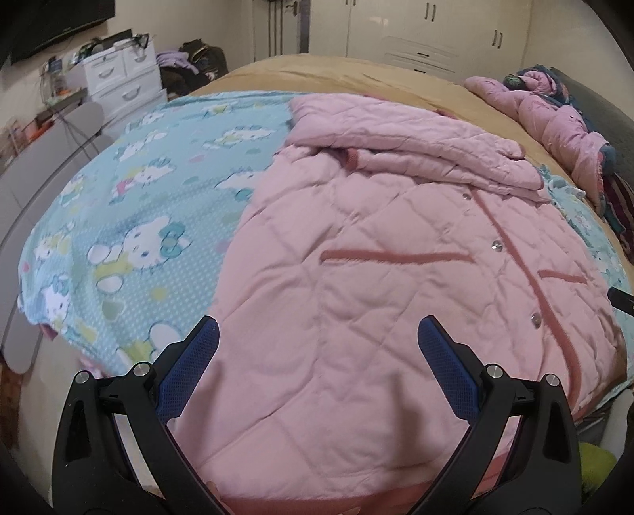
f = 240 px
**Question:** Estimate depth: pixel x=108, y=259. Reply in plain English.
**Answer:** In this image, the depth of pixel x=108, y=259 is roughly 0.204 meters.

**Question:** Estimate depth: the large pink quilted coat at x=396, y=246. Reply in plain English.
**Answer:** In this image, the depth of the large pink quilted coat at x=396, y=246 is roughly 0.199 meters.

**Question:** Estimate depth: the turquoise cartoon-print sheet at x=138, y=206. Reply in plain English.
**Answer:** In this image, the depth of the turquoise cartoon-print sheet at x=138, y=206 is roughly 0.260 meters.

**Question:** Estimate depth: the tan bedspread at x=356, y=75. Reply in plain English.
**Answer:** In this image, the depth of the tan bedspread at x=356, y=75 is roughly 0.860 meters.

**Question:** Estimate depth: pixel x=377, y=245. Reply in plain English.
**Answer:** In this image, the depth of pixel x=377, y=245 is roughly 0.199 meters.

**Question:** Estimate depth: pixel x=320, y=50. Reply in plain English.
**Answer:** In this image, the depth of pixel x=320, y=50 is roughly 1.922 meters.

